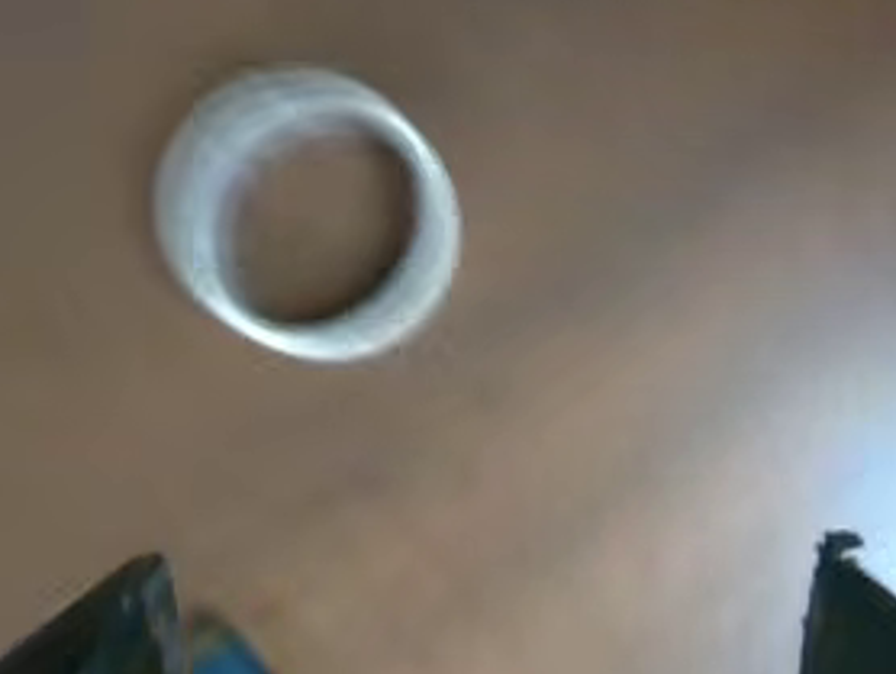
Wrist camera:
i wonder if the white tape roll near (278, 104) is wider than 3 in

yes

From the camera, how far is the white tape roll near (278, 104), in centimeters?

Maybe 38.0 cm.

